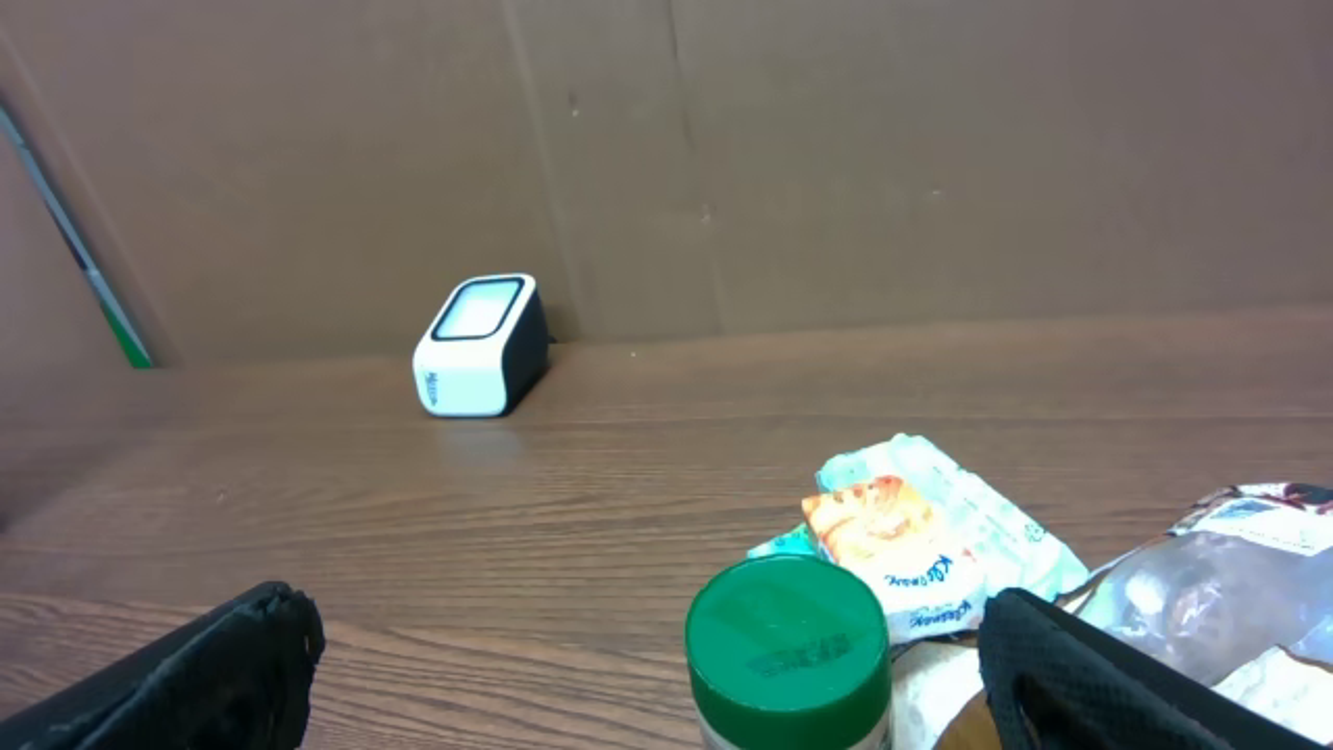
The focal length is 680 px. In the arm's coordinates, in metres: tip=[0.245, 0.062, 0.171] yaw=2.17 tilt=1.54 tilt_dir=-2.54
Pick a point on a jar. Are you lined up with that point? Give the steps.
Jar: at (784, 621)
Spot straight below the gripper: below the picture
Offset right in the picture ≈ 0.021 m
Offset up in the picture ≈ 0.090 m
Picture right, in the arm's axes = (cos(yaw), sin(yaw)) = (cos(2.17), sin(2.17)) = (-0.564, 0.826)
Picture up, in the arm's axes = (-sin(yaw), cos(yaw)) = (-0.826, -0.564)
Move = offset right · picture right + offset up · picture up = 0.021 · (-0.564, 0.826) + 0.090 · (-0.826, -0.564) = (-0.086, -0.033) m
New position = tip + move = (0.245, 0.062) + (-0.086, -0.033) = (0.159, 0.029) m
Length of the move = √((-0.086)² + (-0.033)²) = 0.092 m
Lined up (within 0.02 m)? 0.092 ≥ 0.02, so no
